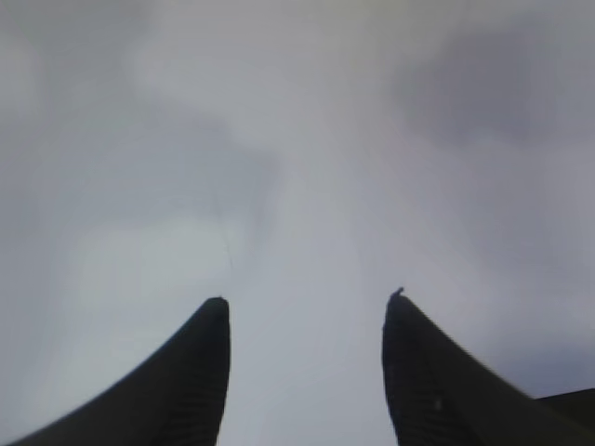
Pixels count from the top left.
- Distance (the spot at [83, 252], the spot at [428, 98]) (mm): 235
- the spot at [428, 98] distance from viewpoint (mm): 283
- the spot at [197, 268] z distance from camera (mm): 289
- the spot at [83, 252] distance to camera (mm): 289
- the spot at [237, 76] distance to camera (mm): 283
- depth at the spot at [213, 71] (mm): 283
